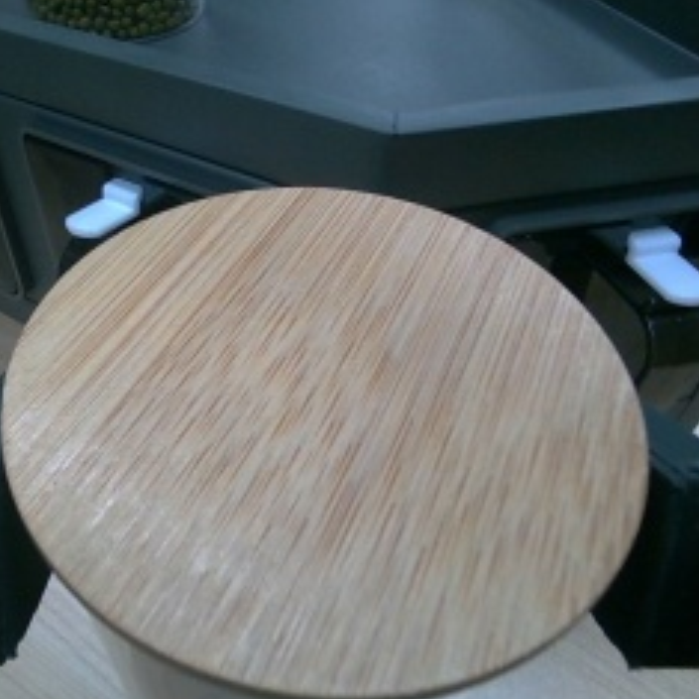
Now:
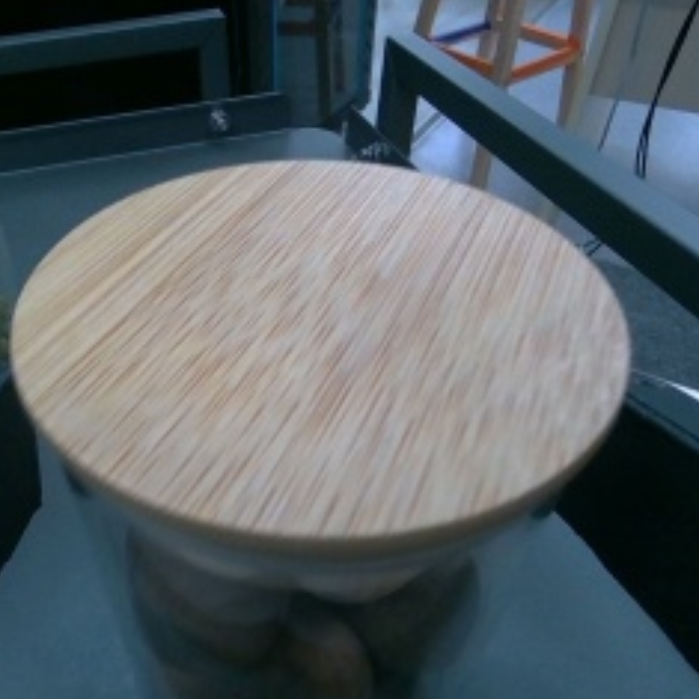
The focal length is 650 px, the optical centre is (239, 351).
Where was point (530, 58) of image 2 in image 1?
out of view
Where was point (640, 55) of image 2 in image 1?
out of view
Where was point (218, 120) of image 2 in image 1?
out of view
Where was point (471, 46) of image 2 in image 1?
out of view
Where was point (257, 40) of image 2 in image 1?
out of view
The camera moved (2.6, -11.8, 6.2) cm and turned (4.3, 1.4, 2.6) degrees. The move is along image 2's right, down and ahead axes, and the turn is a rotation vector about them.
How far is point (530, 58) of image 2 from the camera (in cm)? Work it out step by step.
In image 1: out of view, so can't triangulate
Depth ≈ 154.9 cm
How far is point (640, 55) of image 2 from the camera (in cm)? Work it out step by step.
In image 1: out of view, so can't triangulate
Depth ≈ 113.2 cm
